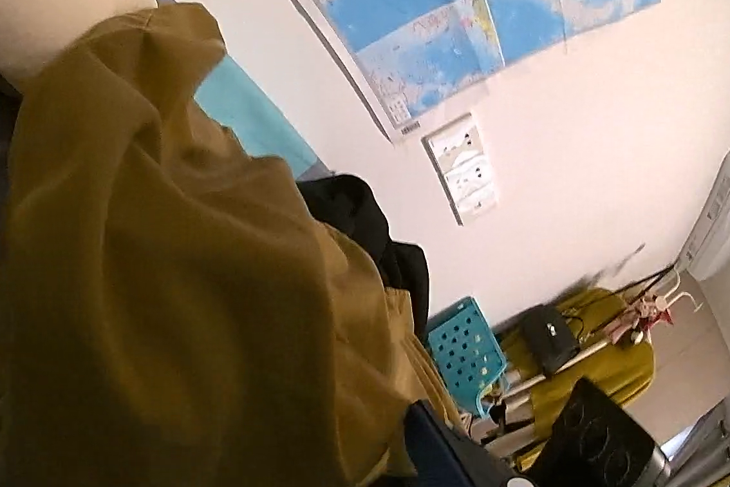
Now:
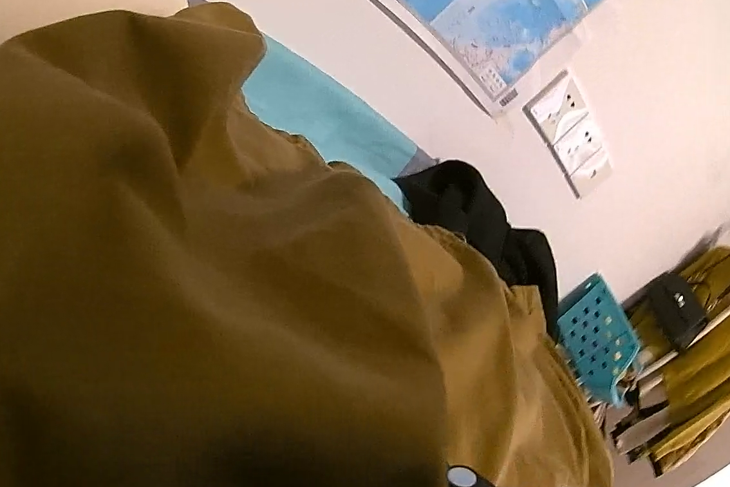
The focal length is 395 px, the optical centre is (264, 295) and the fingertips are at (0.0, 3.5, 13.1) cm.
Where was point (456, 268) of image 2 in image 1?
[341, 256]
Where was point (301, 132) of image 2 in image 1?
[229, 125]
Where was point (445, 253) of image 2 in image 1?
[333, 242]
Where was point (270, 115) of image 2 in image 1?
[207, 106]
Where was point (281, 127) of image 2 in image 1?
[215, 117]
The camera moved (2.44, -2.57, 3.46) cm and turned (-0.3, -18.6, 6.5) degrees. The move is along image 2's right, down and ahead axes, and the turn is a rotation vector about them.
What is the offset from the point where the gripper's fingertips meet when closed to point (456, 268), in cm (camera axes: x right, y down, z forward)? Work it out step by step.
In image 1: (341, 256)
Lens distortion: significant, but it mostly cancels in the depth
Corrected for the turn = (341, 256) rotated by (0.3, 18.6, -6.5) degrees = (482, 231)
Parallax in y = 231 - 268 = -37 px
Pixels from centre = 231 - 295 = -64 px
Depth = (focal length * move down - pixels from centre * move ahead) / parallax = (395 * (-2.57) - (-64) * 3.46) / (-37) = (-1015.15 - (-221.44)) / (-37) = -793.71 / (-37) = 21.5 cm
Right of the camera: about 11.3 cm
Down from the camera: about -1.6 cm
From the fingertips = (right, down, depth) - fingertips = (11.3, -1.6, 21.5) - (0.0, 3.5, 13.1) = (11.3, -5.1, 8.4) cm
Is that point where the fingertips would close? no
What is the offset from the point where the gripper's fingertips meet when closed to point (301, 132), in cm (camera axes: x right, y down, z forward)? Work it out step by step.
In image 1: (229, 125)
Lens distortion: too large to triangulate
Estimated depth: about 32.9 cm
Right of the camera: about 3.3 cm
Down from the camera: about -14.5 cm
From the fingertips = (right, down, depth) - fingertips = (3.3, -14.5, 32.9) - (0.0, 3.5, 13.1) = (3.3, -18.0, 19.8) cm
Is that point where the fingertips would close? no
